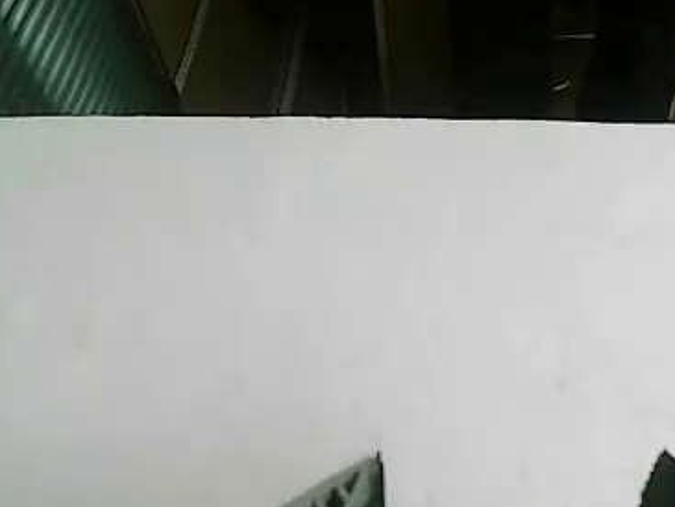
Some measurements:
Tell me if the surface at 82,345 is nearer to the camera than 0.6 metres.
yes

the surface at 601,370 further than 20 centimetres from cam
yes

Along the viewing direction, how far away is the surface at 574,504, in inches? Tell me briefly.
The depth of the surface at 574,504 is 13.4 inches.

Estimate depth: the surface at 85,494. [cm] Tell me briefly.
The camera sees the surface at 85,494 at a depth of 38.1 centimetres.

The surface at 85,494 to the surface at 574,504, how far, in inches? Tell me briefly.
Going straight from the surface at 85,494 to the surface at 574,504 covers 8.5 inches.

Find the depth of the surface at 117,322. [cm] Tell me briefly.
The depth of the surface at 117,322 is 43.6 centimetres.

